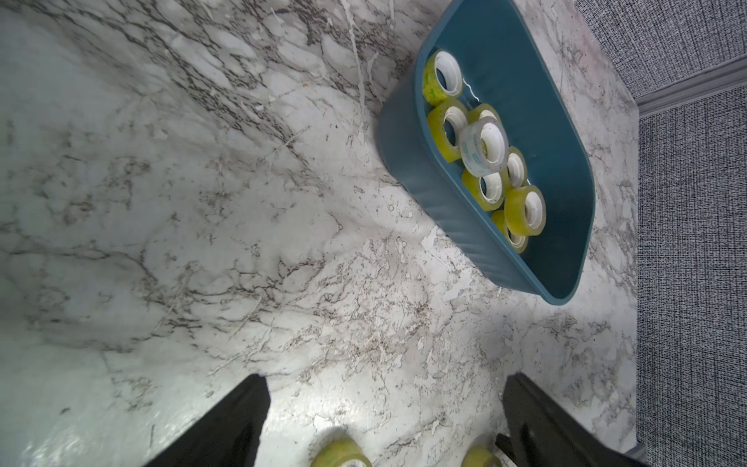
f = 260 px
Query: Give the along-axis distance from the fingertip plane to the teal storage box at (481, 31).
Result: Estimated 208 mm.
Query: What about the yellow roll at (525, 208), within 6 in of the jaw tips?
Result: No
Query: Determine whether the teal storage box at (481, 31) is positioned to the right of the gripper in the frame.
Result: Yes
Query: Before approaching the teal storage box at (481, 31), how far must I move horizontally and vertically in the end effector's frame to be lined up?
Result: You'd move 84 mm right and 134 mm up.
